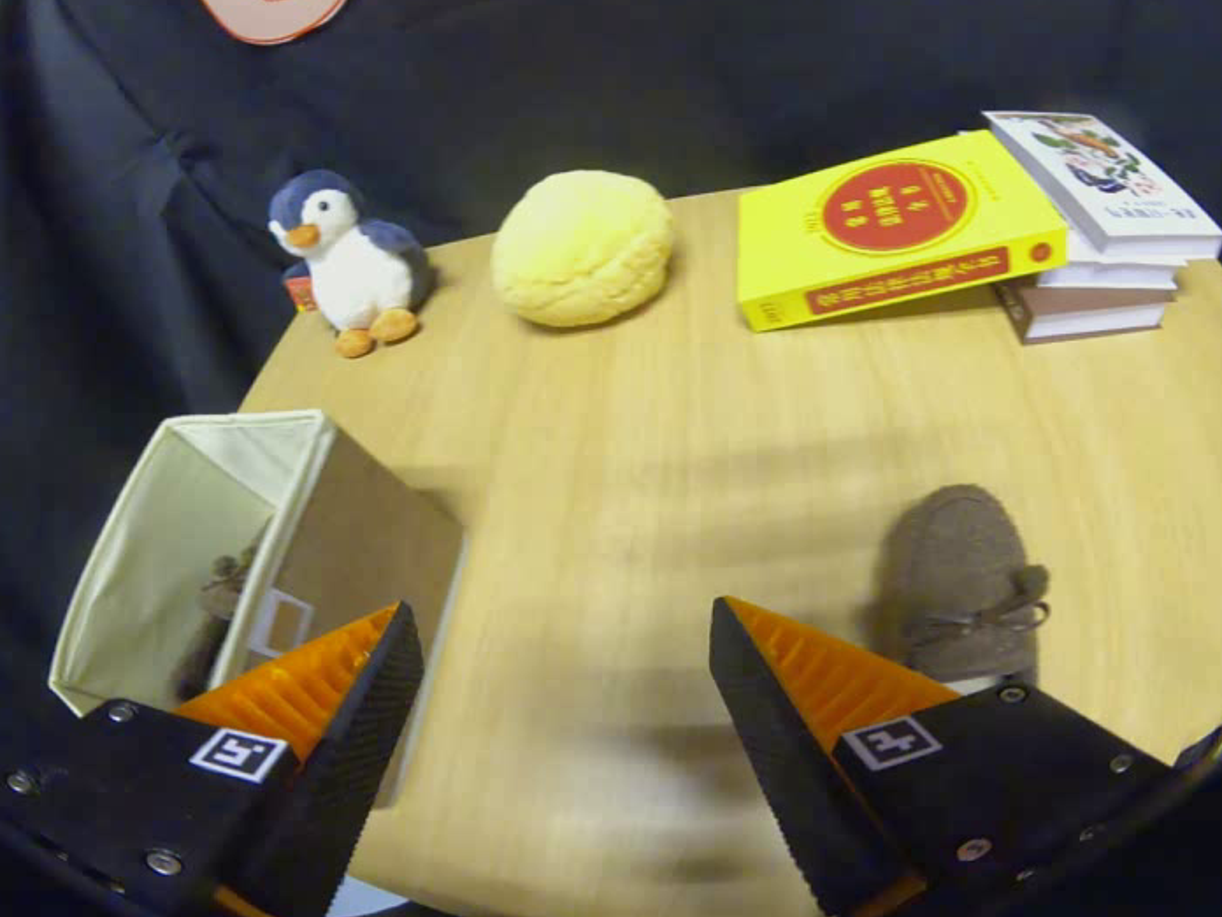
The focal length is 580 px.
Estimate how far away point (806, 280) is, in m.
0.401
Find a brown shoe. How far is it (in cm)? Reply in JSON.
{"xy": [964, 577], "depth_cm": 21.3}
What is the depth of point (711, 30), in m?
0.492
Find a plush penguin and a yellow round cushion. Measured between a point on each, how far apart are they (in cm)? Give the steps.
Plush penguin: pixel (345, 260), depth ≈ 57.1 cm
Yellow round cushion: pixel (582, 246), depth ≈ 45.4 cm
Gap across the image ≈ 24.9 cm
Depth gap = 57.1 - 45.4 = 11.7 cm
Straight-line distance = √(gap across the image² + depth gap²) = √(24.9² + 11.7²) = 27.5 cm
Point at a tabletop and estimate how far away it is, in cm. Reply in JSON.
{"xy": [652, 462], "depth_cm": 40.2}
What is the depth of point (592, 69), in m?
0.571
